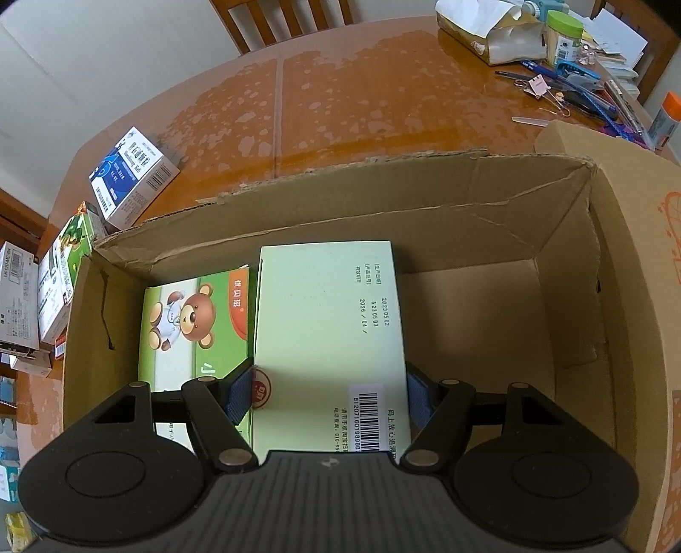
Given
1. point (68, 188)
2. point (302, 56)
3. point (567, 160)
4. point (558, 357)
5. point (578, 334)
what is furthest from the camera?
point (68, 188)

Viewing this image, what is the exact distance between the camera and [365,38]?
0.330 meters

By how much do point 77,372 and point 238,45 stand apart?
3.141ft

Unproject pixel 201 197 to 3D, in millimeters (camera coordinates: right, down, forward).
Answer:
(-128, -95, 287)

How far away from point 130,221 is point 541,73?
505mm

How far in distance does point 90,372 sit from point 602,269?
0.281 meters

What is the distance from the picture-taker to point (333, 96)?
29.4 cm

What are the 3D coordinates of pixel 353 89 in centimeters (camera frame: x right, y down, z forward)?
(2.5, -22.0, 29.1)

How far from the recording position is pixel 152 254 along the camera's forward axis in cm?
18.0

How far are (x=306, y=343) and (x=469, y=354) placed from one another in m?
0.113

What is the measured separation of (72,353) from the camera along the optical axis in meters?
0.137

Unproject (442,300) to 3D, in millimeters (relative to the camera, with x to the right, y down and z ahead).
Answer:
(74, 5, 198)

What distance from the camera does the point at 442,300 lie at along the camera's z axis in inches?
7.81

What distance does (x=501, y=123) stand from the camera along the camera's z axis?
0.236 m

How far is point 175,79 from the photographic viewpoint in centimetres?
84.4

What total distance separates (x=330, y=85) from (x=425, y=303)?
0.268 metres

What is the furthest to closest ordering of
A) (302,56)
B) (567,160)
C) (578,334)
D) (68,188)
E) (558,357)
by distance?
(68,188)
(302,56)
(558,357)
(578,334)
(567,160)

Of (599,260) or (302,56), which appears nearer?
(599,260)

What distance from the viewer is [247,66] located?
0.367 meters

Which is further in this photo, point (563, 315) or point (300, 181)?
point (563, 315)

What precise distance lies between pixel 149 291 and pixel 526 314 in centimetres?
26.0

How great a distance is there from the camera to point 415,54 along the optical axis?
0.969 ft

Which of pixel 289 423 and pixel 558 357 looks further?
pixel 558 357
